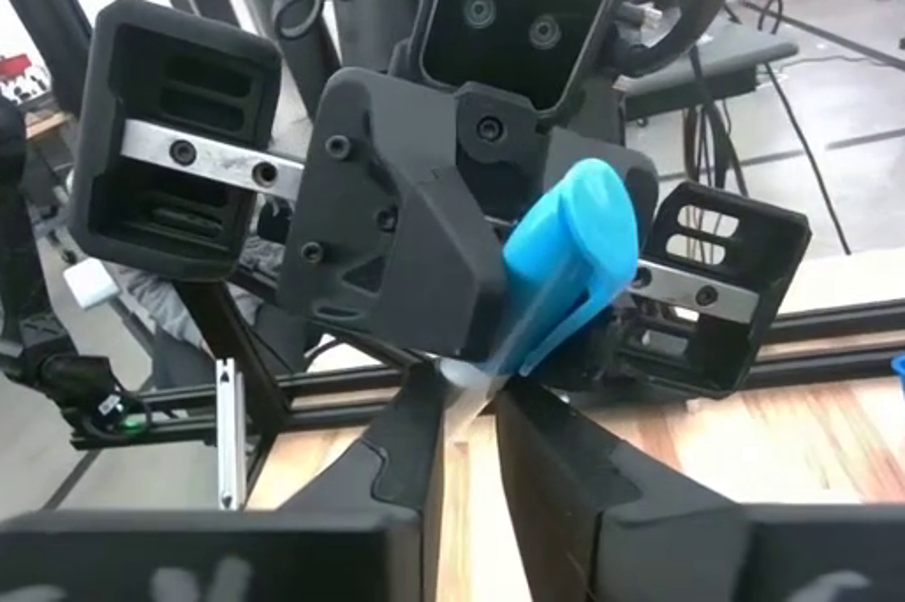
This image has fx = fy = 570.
lateral and vertical gripper move to the blue-capped marker: Right: 1.1 centimeters and up: 3.2 centimeters.
